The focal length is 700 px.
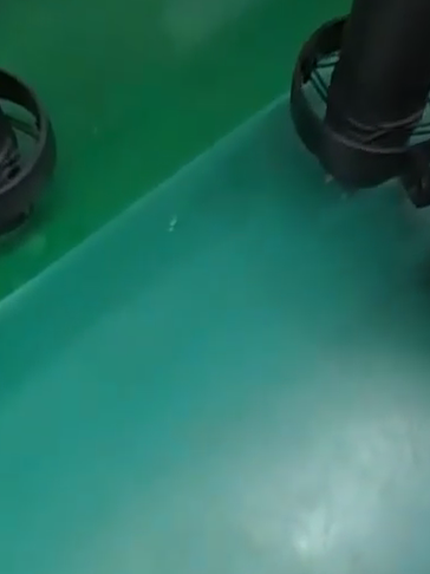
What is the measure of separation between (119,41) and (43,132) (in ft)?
1.936

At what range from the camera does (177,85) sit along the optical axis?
1.000 metres

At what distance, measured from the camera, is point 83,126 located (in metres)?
0.993

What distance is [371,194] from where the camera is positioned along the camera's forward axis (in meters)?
0.467

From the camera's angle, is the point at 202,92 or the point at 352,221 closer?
the point at 352,221

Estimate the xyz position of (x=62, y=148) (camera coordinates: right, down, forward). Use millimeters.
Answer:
(-206, -182, 987)

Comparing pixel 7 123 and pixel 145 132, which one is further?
pixel 145 132

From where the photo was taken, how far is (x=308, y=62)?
43.3 centimetres

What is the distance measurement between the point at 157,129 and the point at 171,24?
0.428 feet

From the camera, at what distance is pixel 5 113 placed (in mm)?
426

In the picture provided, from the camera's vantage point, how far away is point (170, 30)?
0.971 metres

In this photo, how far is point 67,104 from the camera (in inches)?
38.46

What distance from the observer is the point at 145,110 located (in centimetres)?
100.5

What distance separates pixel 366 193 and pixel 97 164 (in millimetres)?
612

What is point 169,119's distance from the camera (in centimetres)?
101.1

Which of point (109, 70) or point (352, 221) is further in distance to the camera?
point (109, 70)

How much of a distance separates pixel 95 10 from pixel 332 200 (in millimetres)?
594

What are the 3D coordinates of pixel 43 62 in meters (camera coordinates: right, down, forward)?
(-0.218, -0.280, 0.947)

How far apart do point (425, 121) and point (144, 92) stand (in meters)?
0.635

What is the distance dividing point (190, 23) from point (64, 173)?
256 mm

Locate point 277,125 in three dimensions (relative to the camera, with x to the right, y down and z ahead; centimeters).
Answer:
(4.1, -10.3, 47.7)
